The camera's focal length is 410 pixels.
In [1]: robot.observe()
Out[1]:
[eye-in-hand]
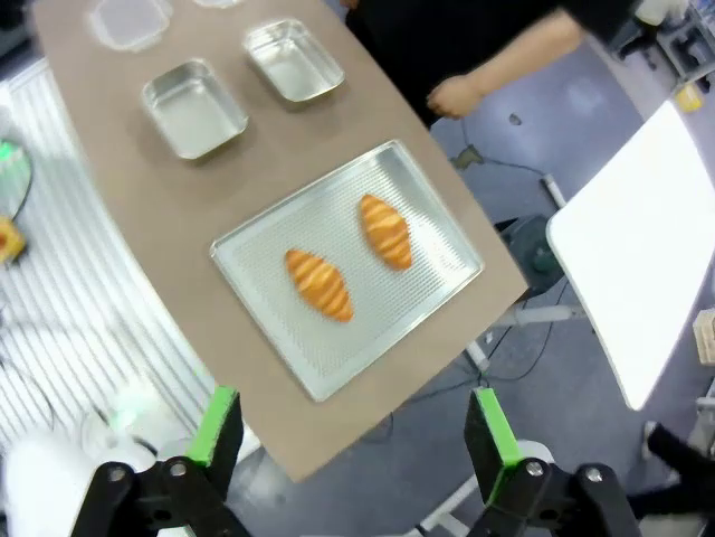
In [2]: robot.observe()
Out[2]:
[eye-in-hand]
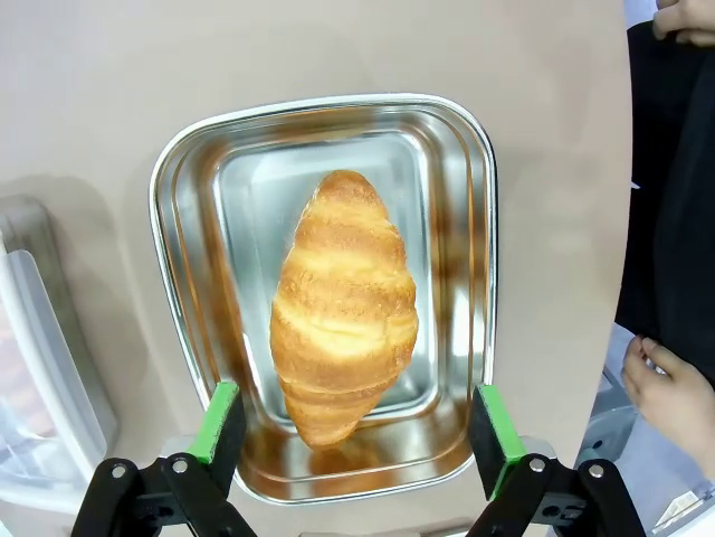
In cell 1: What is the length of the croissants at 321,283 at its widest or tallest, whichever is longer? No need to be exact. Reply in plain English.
The actual length of the croissants at 321,283 is close to 0.13 m.

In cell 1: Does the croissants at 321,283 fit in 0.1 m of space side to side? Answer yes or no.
Yes

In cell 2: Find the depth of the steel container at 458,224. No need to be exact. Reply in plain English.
The z-distance from the camera to the steel container at 458,224 is 0.17 m.

